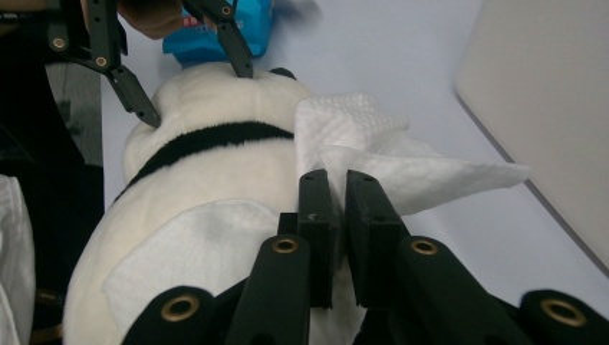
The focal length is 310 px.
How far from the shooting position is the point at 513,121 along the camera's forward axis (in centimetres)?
25.1

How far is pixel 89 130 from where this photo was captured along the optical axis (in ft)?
4.094

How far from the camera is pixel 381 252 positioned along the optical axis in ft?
0.241

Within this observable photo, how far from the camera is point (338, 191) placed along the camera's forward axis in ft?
0.397

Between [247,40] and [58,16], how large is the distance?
0.615 feet

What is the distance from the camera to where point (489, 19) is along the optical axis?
25.0 cm

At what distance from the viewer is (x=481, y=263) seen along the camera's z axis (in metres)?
0.221

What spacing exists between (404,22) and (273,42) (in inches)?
6.77

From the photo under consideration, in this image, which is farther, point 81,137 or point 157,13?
point 81,137

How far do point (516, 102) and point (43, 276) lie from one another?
0.457 m

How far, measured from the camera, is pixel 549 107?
0.217m

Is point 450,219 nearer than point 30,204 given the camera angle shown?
Yes

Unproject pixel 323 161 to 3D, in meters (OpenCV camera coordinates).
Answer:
(0.008, -0.005, 0.131)

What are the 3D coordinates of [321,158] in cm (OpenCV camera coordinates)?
(0.7, -0.6, 13.5)

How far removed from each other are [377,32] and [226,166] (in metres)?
0.327

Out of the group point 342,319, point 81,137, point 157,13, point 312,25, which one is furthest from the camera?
point 81,137

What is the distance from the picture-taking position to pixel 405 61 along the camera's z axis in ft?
1.171

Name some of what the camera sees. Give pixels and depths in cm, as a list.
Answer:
- white wipe [402, 168]: 11.6 cm
